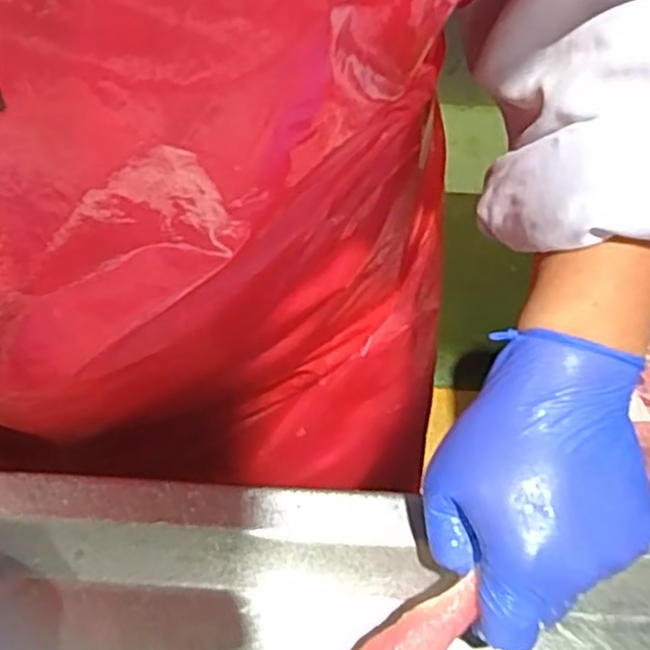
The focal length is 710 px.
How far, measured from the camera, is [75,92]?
0.173 meters

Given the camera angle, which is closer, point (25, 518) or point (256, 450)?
point (25, 518)

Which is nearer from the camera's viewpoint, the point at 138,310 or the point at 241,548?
the point at 138,310

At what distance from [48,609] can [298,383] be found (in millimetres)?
209

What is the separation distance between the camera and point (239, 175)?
0.214 metres

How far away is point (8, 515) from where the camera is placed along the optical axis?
34.0 centimetres

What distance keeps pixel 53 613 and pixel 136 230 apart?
22.0cm

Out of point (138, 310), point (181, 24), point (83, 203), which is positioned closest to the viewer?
point (181, 24)

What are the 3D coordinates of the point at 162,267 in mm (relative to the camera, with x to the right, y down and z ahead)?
(-58, -20, 247)

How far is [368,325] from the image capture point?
0.477 meters

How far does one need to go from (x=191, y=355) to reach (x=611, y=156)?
0.673 ft

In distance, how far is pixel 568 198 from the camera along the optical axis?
315mm

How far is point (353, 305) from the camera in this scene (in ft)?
1.439

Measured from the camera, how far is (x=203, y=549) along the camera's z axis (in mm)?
345

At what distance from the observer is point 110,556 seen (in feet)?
1.133

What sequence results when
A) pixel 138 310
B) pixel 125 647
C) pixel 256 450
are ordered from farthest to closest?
pixel 256 450 > pixel 125 647 > pixel 138 310

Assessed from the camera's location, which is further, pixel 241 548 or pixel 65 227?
pixel 241 548

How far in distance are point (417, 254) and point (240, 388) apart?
152mm

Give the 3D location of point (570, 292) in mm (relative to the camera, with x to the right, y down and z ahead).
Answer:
(103, -13, 314)

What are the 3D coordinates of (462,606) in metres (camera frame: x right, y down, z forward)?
(0.061, 0.125, 0.315)

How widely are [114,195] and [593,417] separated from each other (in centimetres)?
22.0

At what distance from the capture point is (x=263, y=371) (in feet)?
1.403

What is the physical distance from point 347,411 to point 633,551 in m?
0.257
